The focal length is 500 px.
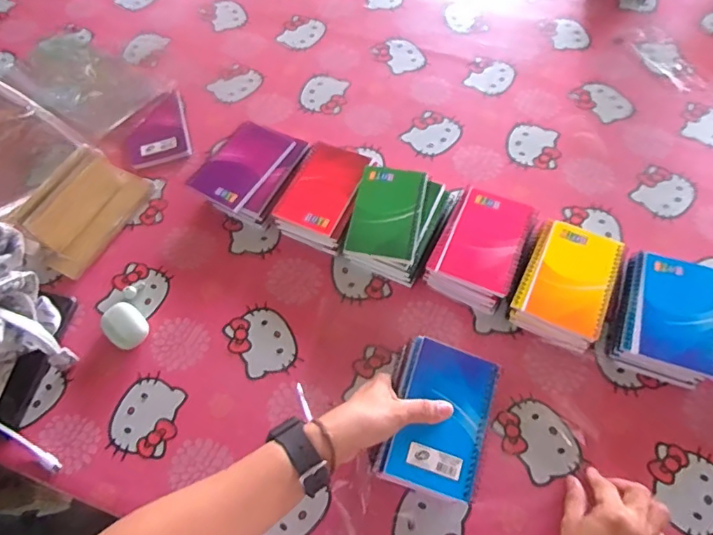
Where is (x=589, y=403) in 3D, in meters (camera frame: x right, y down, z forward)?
(0.251, 0.147, 0.541)

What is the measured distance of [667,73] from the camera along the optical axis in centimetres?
77.8

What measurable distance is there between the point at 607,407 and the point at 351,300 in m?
0.305

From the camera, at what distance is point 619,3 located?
85.2 centimetres

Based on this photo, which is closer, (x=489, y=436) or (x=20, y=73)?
(x=489, y=436)

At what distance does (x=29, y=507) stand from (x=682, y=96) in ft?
4.128

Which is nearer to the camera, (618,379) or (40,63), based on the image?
(618,379)

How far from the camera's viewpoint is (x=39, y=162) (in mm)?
713

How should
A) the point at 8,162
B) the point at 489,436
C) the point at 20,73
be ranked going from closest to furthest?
the point at 489,436 → the point at 8,162 → the point at 20,73

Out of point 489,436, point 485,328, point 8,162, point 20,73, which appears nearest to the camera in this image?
point 489,436

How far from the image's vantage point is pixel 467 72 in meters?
0.790

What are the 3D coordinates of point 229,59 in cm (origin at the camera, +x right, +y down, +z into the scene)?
(-20.7, -33.8, 81.6)

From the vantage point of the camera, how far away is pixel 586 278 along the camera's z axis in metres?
0.564

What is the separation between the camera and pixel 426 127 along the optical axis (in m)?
0.729

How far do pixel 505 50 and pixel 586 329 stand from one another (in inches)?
19.45

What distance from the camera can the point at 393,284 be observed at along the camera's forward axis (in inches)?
24.13

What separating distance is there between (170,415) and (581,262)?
1.609ft

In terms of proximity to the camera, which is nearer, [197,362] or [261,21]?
[197,362]

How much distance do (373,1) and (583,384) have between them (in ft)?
2.343

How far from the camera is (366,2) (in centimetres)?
88.0

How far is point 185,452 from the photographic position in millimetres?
529

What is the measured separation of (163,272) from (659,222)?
63.4 centimetres

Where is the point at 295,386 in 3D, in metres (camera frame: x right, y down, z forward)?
(-0.068, 0.132, 0.558)
